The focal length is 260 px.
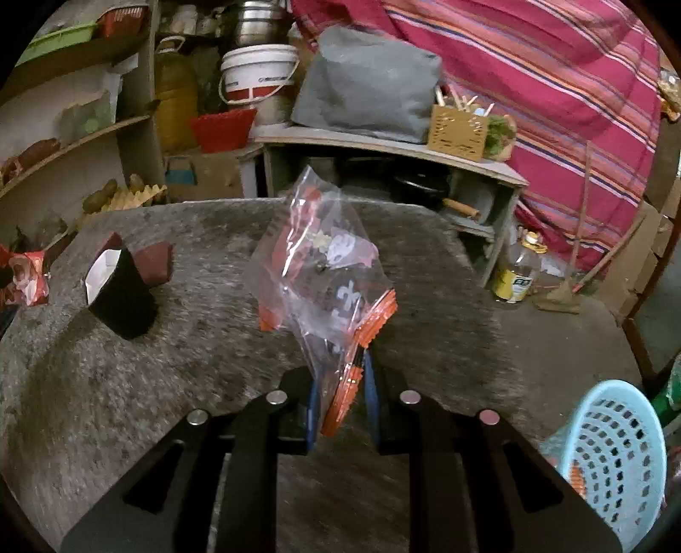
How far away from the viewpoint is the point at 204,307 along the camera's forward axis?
0.759ft

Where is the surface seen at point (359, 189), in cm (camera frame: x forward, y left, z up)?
(86.8, -6.2, 31.1)

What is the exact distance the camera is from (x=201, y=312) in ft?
0.743

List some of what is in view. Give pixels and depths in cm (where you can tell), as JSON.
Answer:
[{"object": "oil bottle", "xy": [517, 272], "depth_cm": 87.1}, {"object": "maroon packet", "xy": [155, 261], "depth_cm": 26.8}, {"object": "low cabinet", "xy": [383, 149], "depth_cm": 61.3}, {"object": "light blue basket", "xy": [613, 459]}, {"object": "table", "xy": [127, 404]}]

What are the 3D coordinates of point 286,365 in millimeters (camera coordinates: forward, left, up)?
(191, 42, -66)

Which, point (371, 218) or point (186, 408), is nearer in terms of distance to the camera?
point (186, 408)

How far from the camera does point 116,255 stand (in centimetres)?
17.4

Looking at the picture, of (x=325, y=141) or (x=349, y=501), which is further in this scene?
(x=325, y=141)

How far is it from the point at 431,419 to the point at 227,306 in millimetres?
219

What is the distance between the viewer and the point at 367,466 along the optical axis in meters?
0.133

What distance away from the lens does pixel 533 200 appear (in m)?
0.897

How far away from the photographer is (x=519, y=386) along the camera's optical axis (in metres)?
0.169

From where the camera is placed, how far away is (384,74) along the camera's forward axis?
1.819 ft

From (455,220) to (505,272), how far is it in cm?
38.6

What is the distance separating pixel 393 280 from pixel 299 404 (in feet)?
0.680

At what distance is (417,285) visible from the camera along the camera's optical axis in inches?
10.36

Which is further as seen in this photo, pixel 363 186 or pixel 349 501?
pixel 363 186

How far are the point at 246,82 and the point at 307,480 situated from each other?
3.422ft
